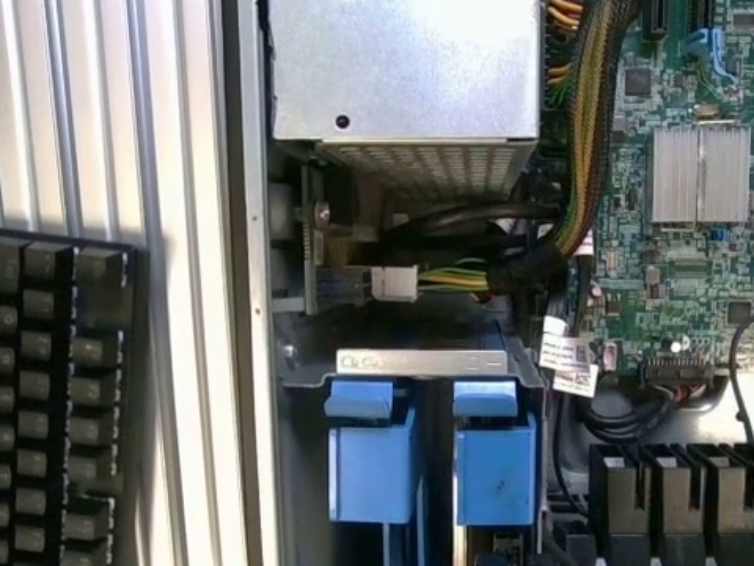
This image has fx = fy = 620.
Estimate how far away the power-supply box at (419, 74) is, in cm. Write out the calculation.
Physical size ≈ 6.1 cm
Edge pixels: (272, 74), (539, 74)
Size in pixels = 539 - 272 = 267 px
Distance = focal length * physical size / size in pixels = 620 * 6.1 / 267 = 14.2 cm
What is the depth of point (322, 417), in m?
0.170
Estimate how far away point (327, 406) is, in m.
0.155
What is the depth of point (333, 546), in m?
0.215
